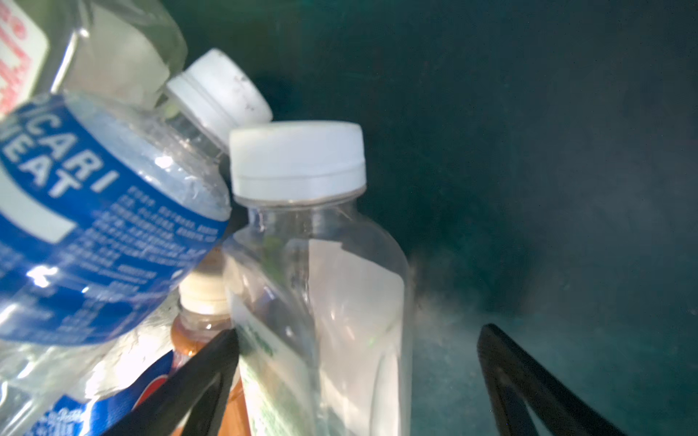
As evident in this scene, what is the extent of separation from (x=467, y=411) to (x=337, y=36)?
171 mm

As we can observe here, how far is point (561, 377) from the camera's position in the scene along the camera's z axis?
0.104m

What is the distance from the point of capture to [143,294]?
72 mm

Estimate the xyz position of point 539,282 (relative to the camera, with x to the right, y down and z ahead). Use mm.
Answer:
(76, 31, 98)

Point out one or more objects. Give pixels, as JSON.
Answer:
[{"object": "square clear bottle", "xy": [321, 287]}]

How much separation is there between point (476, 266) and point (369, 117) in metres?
0.073

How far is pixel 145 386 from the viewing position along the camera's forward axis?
0.380ft

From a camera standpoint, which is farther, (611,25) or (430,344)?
(430,344)

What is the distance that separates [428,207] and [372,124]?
40 mm

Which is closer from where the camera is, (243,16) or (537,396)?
(537,396)

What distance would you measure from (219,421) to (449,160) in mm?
125

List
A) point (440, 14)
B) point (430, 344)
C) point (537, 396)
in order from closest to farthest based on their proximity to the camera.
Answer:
point (537, 396) → point (440, 14) → point (430, 344)

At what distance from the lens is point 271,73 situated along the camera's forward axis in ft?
0.344

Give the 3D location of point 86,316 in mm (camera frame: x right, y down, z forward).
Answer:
(-70, 29, 64)

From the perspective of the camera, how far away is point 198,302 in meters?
0.101

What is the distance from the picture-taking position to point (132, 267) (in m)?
0.066

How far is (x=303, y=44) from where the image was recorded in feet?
0.325

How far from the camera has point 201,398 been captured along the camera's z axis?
0.276 ft
